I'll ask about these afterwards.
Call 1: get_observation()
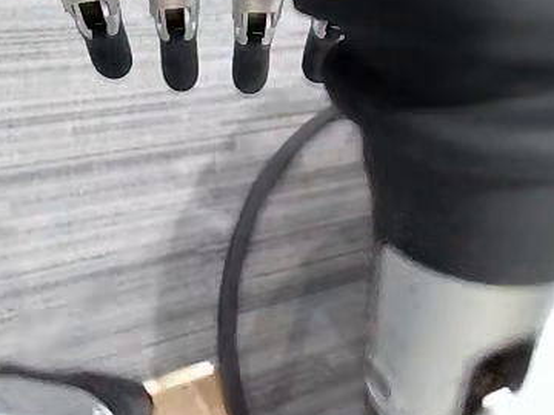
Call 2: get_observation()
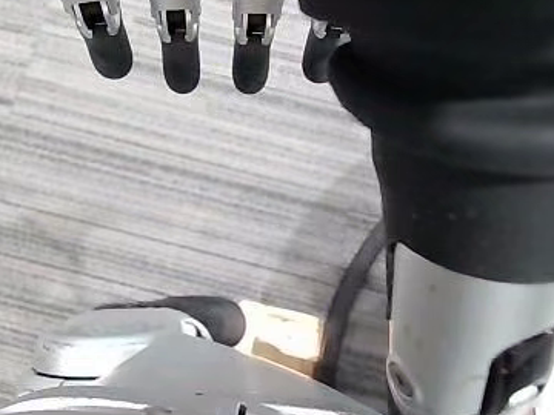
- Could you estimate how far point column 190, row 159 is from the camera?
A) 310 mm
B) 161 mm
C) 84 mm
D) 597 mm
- D) 597 mm
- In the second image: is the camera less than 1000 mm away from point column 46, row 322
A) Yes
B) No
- A) Yes
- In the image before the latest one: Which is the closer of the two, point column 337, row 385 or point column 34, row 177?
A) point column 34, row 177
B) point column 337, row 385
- A) point column 34, row 177
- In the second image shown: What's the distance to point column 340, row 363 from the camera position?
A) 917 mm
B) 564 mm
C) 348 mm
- B) 564 mm
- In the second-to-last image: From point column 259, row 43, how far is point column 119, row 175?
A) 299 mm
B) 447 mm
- B) 447 mm
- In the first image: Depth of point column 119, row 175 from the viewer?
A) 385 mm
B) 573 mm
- B) 573 mm
